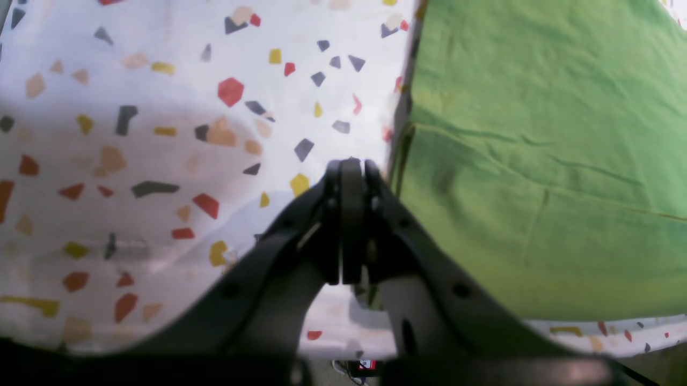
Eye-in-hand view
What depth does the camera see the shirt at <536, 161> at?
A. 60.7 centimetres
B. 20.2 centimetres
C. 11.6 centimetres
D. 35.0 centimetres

B. 20.2 centimetres

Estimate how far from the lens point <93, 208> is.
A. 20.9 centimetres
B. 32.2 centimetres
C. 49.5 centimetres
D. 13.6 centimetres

D. 13.6 centimetres

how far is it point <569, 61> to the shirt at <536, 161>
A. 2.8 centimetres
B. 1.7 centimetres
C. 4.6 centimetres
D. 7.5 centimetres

D. 7.5 centimetres

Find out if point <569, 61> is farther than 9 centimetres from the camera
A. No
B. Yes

B. Yes

